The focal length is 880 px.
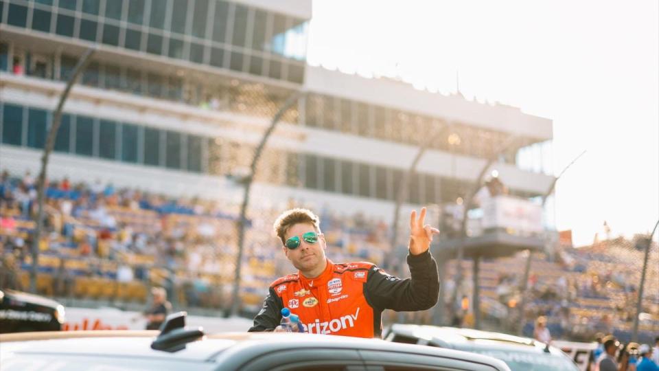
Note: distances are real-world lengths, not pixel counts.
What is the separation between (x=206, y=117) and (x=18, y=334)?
31.9 meters

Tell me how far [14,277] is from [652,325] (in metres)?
14.6

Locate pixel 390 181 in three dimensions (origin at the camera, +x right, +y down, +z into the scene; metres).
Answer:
(2.73, -0.17, 39.53)

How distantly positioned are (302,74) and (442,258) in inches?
750

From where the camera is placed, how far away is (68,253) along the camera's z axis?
18531 mm

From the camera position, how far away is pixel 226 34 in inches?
1329

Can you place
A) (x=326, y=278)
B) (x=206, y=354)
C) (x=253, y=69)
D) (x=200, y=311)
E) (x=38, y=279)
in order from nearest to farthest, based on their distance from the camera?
1. (x=206, y=354)
2. (x=326, y=278)
3. (x=38, y=279)
4. (x=200, y=311)
5. (x=253, y=69)

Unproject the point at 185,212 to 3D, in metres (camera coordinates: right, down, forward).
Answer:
(-4.13, 0.78, 25.28)

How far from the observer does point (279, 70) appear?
115 feet

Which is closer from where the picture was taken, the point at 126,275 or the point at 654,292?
the point at 126,275

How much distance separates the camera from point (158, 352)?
2332mm

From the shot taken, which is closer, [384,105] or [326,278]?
[326,278]

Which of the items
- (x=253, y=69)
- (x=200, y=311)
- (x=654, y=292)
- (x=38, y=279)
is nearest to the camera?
(x=38, y=279)

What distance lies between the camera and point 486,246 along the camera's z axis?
17.6 metres

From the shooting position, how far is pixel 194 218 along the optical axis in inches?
977

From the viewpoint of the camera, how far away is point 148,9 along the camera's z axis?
104 ft

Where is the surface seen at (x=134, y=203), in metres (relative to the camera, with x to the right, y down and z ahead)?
(-5.58, 0.52, 25.23)

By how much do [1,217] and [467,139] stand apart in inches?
978

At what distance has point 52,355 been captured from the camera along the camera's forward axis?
241cm

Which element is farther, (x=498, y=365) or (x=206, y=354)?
(x=498, y=365)

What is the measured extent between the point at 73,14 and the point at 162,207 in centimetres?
922

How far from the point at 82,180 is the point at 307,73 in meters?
12.6

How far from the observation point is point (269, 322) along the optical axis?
3.93 metres
